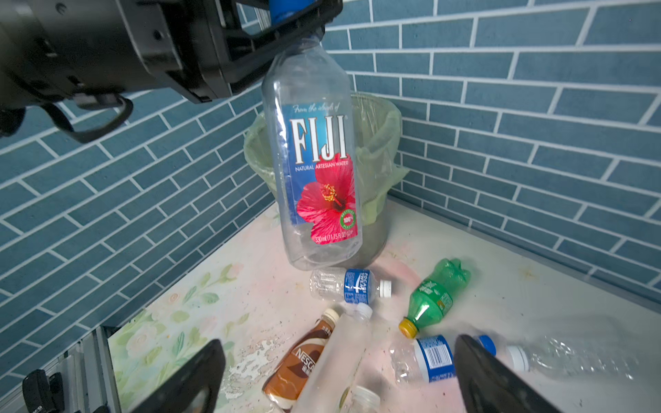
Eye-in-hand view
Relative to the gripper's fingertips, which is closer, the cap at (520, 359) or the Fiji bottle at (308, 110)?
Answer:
Fiji bottle
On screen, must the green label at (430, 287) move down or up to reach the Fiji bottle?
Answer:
up
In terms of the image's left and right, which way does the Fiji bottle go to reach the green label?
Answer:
right
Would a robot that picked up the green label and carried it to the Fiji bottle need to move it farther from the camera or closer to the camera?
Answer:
closer
